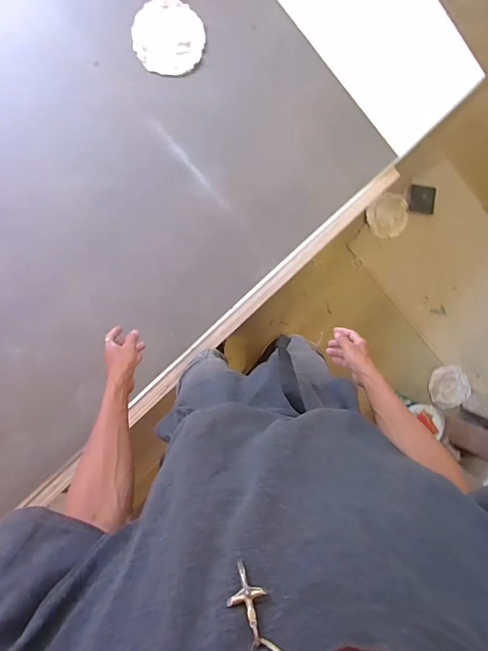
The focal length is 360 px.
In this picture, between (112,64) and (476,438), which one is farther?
(476,438)

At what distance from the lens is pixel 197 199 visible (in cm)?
104.1

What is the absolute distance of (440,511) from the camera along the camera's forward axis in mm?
248

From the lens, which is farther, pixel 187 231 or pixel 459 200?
pixel 459 200

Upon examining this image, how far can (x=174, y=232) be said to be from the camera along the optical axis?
3.505ft

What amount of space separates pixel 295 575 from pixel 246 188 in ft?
3.298

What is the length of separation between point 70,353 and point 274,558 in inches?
38.96

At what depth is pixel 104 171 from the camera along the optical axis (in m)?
1.014

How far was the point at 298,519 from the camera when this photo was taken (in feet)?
0.785

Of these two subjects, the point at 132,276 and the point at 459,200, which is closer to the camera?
the point at 132,276

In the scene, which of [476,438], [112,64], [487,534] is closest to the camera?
[487,534]

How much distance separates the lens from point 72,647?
0.201 m

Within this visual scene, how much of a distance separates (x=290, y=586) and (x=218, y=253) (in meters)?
0.966

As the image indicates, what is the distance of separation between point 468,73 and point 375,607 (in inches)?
51.34

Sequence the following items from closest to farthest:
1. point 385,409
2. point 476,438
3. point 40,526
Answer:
1. point 40,526
2. point 385,409
3. point 476,438

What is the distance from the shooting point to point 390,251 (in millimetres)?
1471

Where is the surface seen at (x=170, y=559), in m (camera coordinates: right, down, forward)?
(-0.043, 0.138, 0.223)

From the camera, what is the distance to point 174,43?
0.921m

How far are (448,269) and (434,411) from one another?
60.4 cm

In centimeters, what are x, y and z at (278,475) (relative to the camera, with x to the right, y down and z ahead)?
(2.7, 11.4, 28.4)

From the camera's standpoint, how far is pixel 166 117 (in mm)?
974

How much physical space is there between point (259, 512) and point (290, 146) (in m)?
1.010

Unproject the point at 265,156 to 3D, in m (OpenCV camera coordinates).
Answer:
(0.062, -0.493, 1.024)
